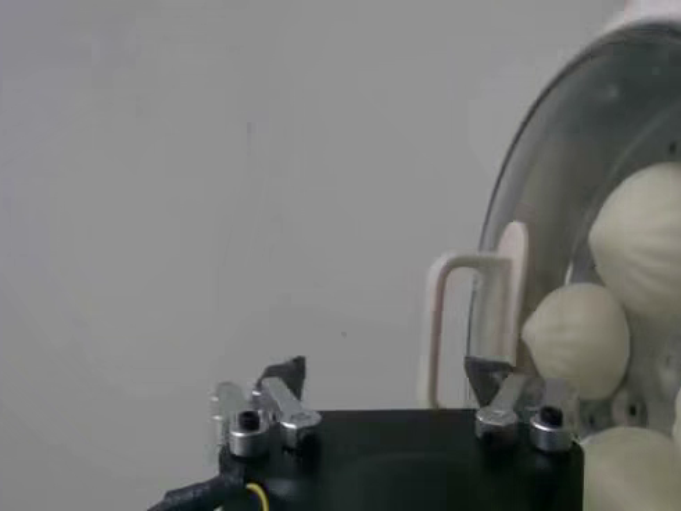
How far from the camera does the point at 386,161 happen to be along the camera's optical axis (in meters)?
0.528

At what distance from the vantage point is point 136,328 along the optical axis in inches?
21.61

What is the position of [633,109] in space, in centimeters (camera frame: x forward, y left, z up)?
(25.3, -16.8, 8.4)

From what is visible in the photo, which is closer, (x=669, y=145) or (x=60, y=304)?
(x=669, y=145)

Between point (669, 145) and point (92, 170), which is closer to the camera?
point (669, 145)

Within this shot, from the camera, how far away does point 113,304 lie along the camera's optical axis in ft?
1.797

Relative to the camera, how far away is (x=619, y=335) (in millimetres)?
257

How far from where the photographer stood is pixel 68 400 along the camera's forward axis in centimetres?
55.6

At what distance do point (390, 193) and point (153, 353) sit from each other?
33.8cm

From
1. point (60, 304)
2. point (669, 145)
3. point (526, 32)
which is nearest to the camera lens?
point (669, 145)

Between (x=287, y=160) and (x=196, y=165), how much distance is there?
10.7 cm

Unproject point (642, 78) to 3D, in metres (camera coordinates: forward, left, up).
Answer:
(0.230, -0.159, 0.093)

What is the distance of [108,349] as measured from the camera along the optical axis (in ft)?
1.809

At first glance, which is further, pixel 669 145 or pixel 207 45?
pixel 207 45

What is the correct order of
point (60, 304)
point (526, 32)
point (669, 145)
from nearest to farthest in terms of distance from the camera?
point (669, 145) → point (526, 32) → point (60, 304)

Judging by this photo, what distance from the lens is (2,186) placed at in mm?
544

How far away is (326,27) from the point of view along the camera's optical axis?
0.523m

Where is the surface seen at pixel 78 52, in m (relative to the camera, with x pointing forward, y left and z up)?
(0.535, 0.300, 0.233)

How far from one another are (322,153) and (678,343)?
0.397 m

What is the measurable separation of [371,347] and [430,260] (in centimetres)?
12.5

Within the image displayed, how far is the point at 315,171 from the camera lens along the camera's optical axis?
0.531 metres

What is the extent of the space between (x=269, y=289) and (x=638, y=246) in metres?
0.402

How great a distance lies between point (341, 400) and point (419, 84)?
38.0 centimetres
